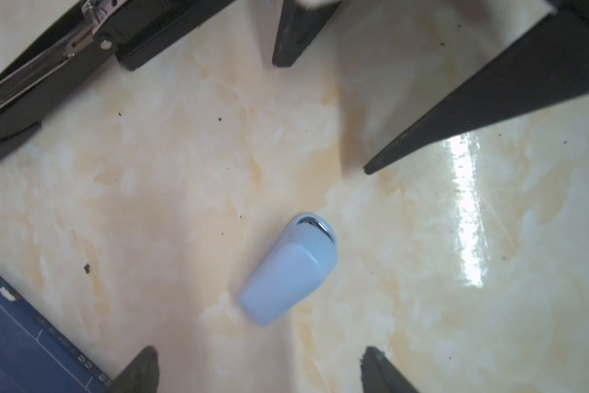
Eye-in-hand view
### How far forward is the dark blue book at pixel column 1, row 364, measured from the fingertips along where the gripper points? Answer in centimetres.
Roughly 7.4 centimetres.

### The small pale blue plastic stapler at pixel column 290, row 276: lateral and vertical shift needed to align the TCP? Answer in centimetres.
Right: 1.6 centimetres and up: 0.3 centimetres.

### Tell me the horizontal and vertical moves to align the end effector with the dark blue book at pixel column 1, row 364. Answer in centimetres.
Left: 18.9 centimetres and down: 10.4 centimetres.

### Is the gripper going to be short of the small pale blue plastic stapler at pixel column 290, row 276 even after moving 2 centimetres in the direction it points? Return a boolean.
True

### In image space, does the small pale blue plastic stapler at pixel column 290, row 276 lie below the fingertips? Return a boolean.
False.

